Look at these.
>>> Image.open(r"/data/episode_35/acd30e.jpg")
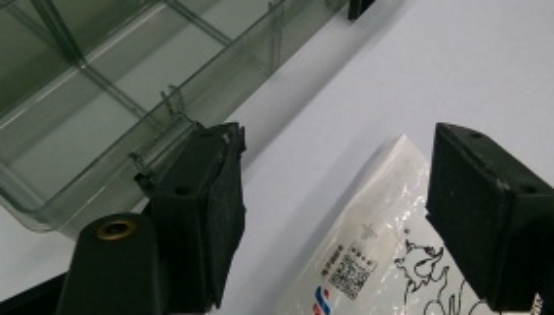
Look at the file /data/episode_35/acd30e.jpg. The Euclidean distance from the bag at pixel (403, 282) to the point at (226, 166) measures 8.3 cm.
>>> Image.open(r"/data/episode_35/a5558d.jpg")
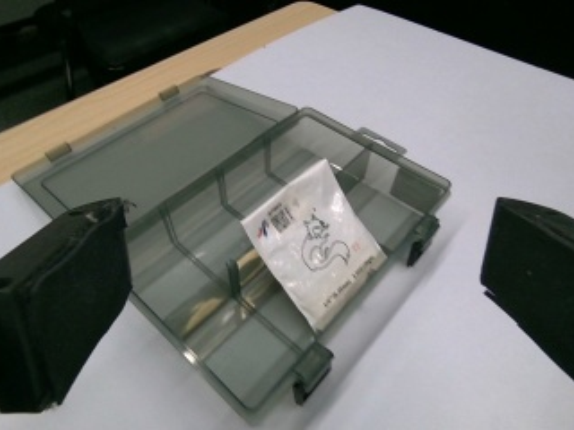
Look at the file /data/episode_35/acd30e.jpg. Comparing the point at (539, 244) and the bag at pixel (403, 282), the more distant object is the bag at pixel (403, 282).
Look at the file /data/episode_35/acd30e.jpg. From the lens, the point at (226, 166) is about 9.0 cm away.
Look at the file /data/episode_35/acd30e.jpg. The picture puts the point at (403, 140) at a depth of 15.7 cm.
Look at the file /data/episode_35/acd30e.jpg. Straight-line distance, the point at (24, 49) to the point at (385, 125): 13.6 cm.
